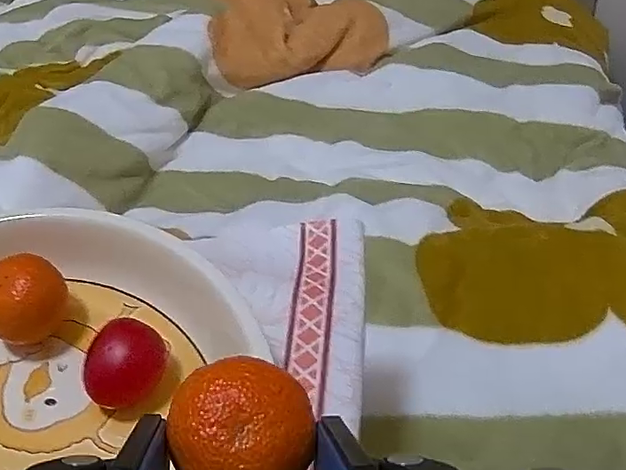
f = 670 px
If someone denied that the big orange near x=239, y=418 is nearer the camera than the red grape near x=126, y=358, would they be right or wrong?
Wrong.
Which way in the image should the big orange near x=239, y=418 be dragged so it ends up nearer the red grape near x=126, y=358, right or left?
Left.
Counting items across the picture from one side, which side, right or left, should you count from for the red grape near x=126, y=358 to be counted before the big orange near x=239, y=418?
Left.
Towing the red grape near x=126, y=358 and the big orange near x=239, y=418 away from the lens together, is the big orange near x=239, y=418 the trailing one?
Yes.
